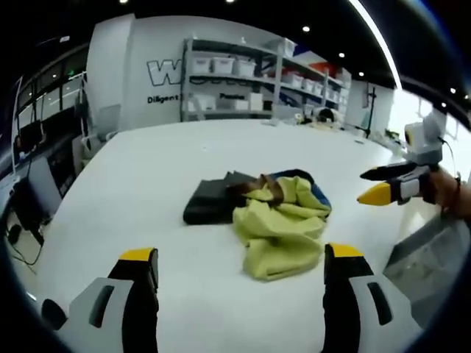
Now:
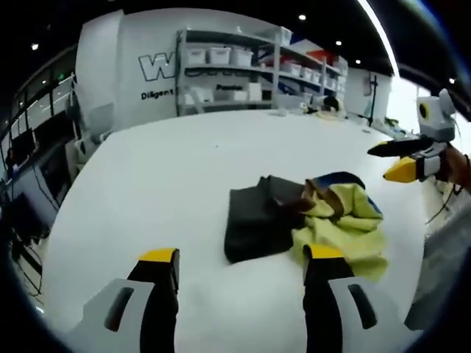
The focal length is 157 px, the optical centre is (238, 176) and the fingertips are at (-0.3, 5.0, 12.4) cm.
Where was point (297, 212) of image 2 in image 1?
[240, 194]
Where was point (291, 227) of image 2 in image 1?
[236, 206]
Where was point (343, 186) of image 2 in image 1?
[287, 178]
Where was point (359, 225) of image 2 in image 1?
[297, 211]
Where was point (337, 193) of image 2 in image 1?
[280, 183]
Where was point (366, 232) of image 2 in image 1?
[304, 218]
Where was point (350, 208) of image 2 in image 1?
[294, 198]
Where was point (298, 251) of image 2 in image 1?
[235, 222]
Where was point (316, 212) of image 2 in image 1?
[255, 195]
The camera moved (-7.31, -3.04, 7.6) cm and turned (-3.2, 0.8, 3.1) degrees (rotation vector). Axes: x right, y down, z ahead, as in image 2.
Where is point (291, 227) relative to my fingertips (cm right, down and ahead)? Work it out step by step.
In image 1: (236, 206)
Lens distortion: too large to triangulate
Depth ≈ 18.5 cm
Right of the camera ≈ 6.8 cm
Down from the camera ≈ 6.6 cm
From the fingertips = (right, down, depth) − fingertips = (6.8, 6.6, 18.5) − (-0.3, 5.0, 12.4) = (7.1, 1.6, 6.1) cm
Between the fingers? no
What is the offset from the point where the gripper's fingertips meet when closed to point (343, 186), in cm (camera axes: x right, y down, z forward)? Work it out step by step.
In image 1: (287, 178)
Lens distortion: too large to triangulate
Depth ≈ 19.3 cm
Right of the camera ≈ 15.4 cm
Down from the camera ≈ 1.5 cm
From the fingertips = (right, down, depth) − fingertips = (15.4, 1.5, 19.3) − (-0.3, 5.0, 12.4) = (15.7, -3.5, 6.9) cm
Between the fingers? no
